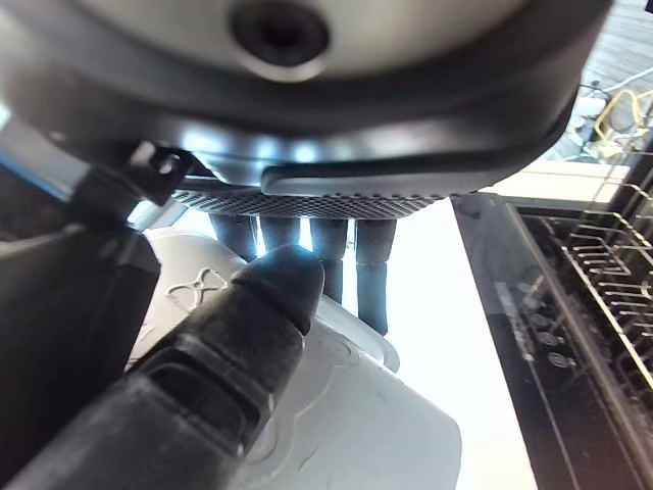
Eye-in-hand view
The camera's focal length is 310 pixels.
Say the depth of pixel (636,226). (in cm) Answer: 52.8 cm
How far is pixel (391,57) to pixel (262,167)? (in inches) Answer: 1.2 in
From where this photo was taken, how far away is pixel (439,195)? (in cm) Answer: 6.7 cm
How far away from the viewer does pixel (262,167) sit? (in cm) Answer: 6.1 cm
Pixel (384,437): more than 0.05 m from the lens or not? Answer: Yes
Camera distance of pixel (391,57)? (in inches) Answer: 1.6 in
